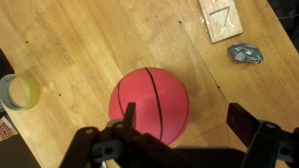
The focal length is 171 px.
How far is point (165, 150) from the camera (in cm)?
8.5
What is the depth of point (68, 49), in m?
0.372
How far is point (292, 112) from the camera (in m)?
0.312
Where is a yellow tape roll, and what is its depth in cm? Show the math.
Position in the image: (33, 91)
Endpoints: (19, 73), (19, 110)
Apparent span = 110 − 73 = 37 px
Actual span ≈ 8.6 cm
Distance from the camera = focal length × actual span / apparent span = 171 × 8.6 / 37 = 39.7 cm
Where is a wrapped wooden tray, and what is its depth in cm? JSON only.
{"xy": [225, 32], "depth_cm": 30.3}
